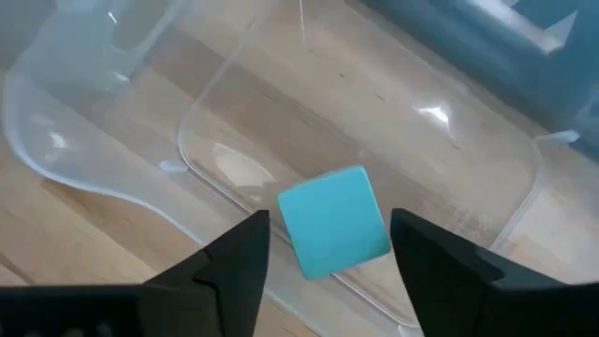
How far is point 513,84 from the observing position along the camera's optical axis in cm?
16.3

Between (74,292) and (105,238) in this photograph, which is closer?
(74,292)

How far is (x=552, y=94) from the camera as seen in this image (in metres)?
0.163

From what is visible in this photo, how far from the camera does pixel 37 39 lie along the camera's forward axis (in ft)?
0.564

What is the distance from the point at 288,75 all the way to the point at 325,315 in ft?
0.437

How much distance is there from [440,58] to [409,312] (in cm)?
14.0

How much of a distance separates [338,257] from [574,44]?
0.180 metres

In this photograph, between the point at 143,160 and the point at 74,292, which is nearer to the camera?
the point at 74,292

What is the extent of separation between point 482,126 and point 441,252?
0.122 meters

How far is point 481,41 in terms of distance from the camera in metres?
0.164

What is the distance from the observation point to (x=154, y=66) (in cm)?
17.1

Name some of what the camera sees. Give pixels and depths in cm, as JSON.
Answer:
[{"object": "light teal cube", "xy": [333, 220], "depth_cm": 9.9}]

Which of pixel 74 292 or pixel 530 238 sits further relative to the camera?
pixel 530 238

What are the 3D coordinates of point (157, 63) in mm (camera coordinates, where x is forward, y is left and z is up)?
(171, 84, 61)

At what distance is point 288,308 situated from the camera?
165 mm

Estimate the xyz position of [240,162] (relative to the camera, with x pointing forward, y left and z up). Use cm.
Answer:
(16.8, 3.6, 0.4)

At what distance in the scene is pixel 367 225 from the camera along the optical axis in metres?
0.098

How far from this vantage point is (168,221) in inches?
6.59
